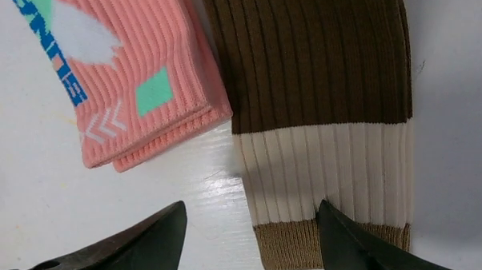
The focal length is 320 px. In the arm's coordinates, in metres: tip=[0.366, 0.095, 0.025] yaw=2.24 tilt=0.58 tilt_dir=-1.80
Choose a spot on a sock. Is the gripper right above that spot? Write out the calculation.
Sock: pixel (314, 53)
Spot straight below the gripper: (251, 210)
Offset right in the image: about 0.025 m
Offset up in the image: about 0.070 m
Image right, in the arm's axes = (cos(yaw), sin(yaw)) = (cos(2.24), sin(2.24)) = (-0.620, 0.784)
Image up, in the arm's axes = (-sin(yaw), cos(yaw)) = (-0.784, -0.620)
Move = offset right * image right + offset up * image up = 0.025 * (-0.620, 0.784) + 0.070 * (-0.784, -0.620) = (-0.070, -0.024) m
New position = tip + move = (0.366, 0.095) + (-0.070, -0.024) = (0.296, 0.071) m
Distance to move = sqrt((-0.070)^2 + (-0.024)^2) = 0.074 m
Lined up (within 0.02 m)? 0.074 >= 0.02, so no
